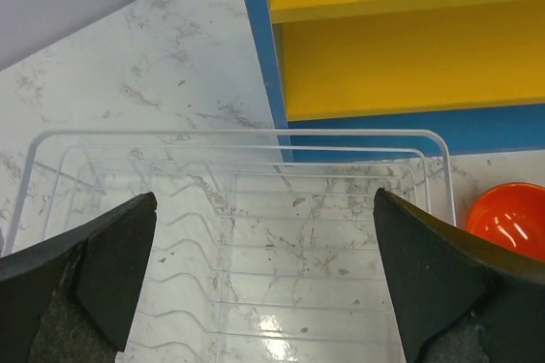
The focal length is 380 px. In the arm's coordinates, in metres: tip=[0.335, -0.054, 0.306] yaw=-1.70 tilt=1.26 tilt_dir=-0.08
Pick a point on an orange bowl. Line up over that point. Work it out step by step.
Orange bowl: pixel (524, 217)
Spot straight below the gripper: (304, 267)
Error right in the image ≈ 0.227 m
Error up in the image ≈ 0.044 m
Image right, in the arm's axes = (cos(yaw), sin(yaw)) = (cos(-1.70), sin(-1.70)) = (-0.129, -0.992)
Image up, in the arm's axes = (-sin(yaw), cos(yaw)) = (0.992, -0.129)
Move = error right × image right + error up × image up = 0.227 × (-0.129, -0.992) + 0.044 × (0.992, -0.129) = (0.014, -0.231) m
Goal = tip + move = (0.335, -0.054) + (0.014, -0.231) = (0.349, -0.285) m
Distance to move = √(0.014² + (-0.231)²) = 0.231 m
Lined up to begin with (within 0.02 m)? 0.231 ≥ 0.02, so no
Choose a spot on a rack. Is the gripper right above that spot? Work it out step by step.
Rack: pixel (265, 287)
Spot straight below the gripper: (304, 267)
Error right in the image ≈ -0.044 m
Error up in the image ≈ -0.020 m
Image right, in the arm's axes = (cos(yaw), sin(yaw)) = (cos(-1.70), sin(-1.70)) = (-0.129, -0.992)
Image up, in the arm's axes = (-sin(yaw), cos(yaw)) = (0.992, -0.129)
Move = error right × image right + error up × image up = -0.044 × (-0.129, -0.992) + (-0.020) × (0.992, -0.129) = (-0.014, 0.046) m
Goal = tip + move = (0.335, -0.054) + (-0.014, 0.046) = (0.321, -0.008) m
Distance to move = √((-0.014)² + 0.046²) = 0.048 m
Lined up (within 0.02 m)? 0.048 ≥ 0.02, so no
